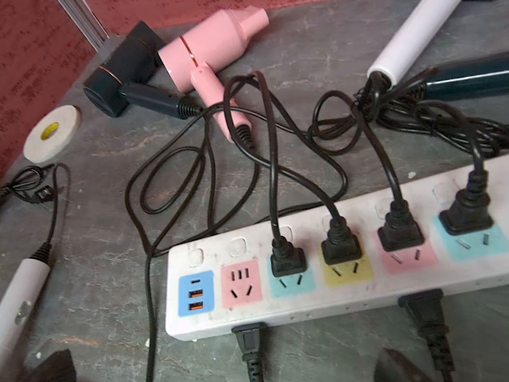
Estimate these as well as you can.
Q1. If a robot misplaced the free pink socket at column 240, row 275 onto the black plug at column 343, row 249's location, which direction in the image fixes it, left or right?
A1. left

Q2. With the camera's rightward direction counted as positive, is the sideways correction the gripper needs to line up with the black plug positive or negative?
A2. positive

